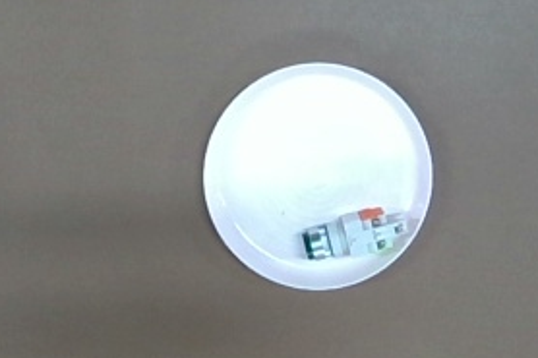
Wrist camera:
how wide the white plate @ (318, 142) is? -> About 0.18 metres, judging by the image.
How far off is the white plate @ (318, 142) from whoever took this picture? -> It's roughly 0.62 metres from the lens.
